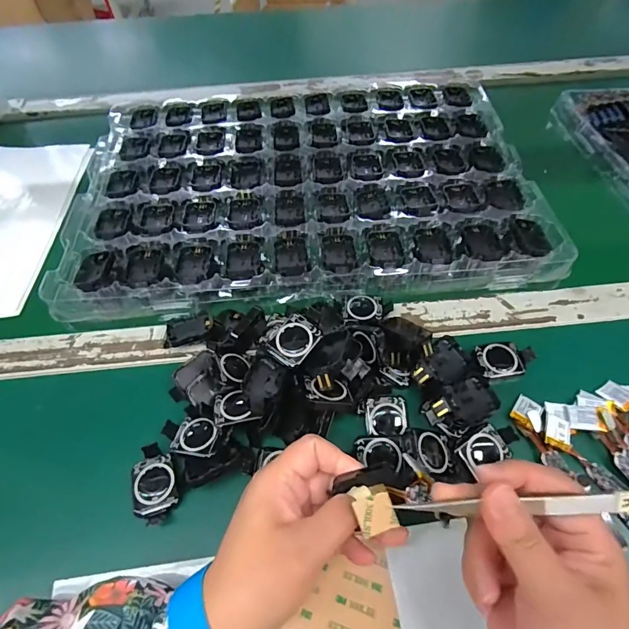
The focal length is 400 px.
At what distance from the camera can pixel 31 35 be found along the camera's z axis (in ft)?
3.726

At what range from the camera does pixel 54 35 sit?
118.7cm

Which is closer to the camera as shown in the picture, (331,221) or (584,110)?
(331,221)

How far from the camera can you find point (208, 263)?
0.385 m

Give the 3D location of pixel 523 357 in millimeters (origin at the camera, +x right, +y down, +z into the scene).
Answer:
(180, 37, 342)

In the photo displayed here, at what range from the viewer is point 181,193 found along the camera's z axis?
44.1 centimetres

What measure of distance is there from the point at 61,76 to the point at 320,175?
51.73 inches

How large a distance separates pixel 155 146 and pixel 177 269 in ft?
0.696

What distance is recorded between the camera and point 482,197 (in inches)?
16.80

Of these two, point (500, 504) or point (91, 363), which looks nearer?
point (500, 504)

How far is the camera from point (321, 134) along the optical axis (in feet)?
1.624

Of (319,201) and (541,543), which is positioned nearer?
(541,543)

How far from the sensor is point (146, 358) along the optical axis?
0.360 metres

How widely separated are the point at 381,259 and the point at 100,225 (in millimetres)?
296

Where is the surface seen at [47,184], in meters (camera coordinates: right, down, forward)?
(-0.383, -0.187, 0.568)

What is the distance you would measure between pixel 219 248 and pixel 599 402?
355 mm

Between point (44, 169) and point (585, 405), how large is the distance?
0.716 meters

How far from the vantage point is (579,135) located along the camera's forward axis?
20.77 inches

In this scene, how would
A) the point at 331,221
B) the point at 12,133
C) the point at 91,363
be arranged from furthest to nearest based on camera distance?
1. the point at 12,133
2. the point at 331,221
3. the point at 91,363

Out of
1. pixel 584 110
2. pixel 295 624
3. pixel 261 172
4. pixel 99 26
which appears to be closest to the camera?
pixel 295 624

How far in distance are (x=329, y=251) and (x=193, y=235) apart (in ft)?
0.466

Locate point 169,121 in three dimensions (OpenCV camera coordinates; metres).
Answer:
(-0.190, -0.253, 0.518)

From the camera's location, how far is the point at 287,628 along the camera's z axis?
0.249 metres
